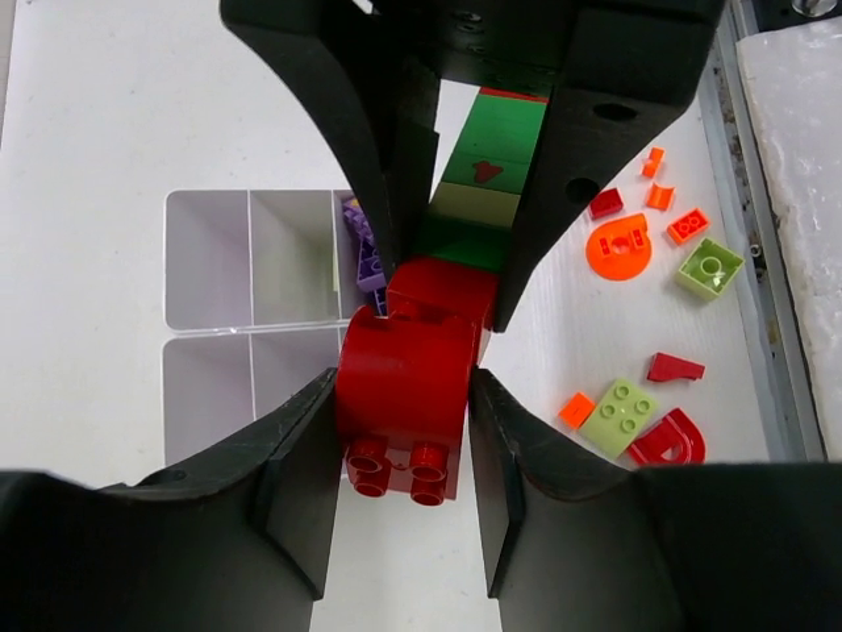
Does the lime green brick at (621, 415) have a width below 0.066 meters?
Options: No | Yes
Answer:
Yes
If the lime green brick at (621, 415) marks the destination, how far should the red lego at (667, 368) travel left/right, up/down and forward/back as the camera sees it?
Options: right: 0.034 meters, then down: 0.032 meters, then back: 0.005 meters | right: 0.034 meters, then up: 0.032 meters, then back: 0.005 meters | left: 0.034 meters, then down: 0.032 meters, then back: 0.005 meters | left: 0.034 meters, then up: 0.032 meters, then back: 0.005 meters
Answer:
left: 0.034 meters, then down: 0.032 meters, then back: 0.005 meters
